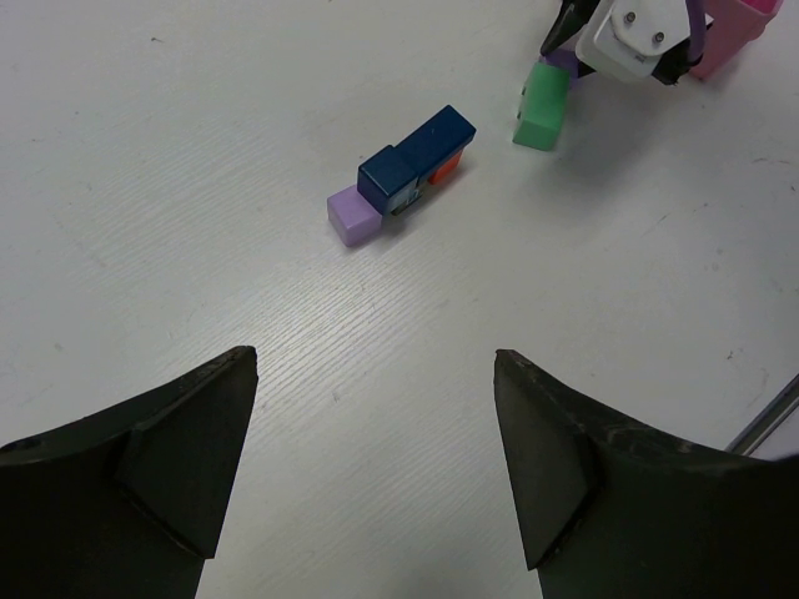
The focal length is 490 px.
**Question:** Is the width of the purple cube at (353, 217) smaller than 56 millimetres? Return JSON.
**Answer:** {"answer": true}

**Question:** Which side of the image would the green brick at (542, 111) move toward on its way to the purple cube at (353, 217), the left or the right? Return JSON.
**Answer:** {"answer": "left"}

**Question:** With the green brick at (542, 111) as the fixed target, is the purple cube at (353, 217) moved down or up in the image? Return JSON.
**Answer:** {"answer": "up"}

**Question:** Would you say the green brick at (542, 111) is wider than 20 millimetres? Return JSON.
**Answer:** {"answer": true}

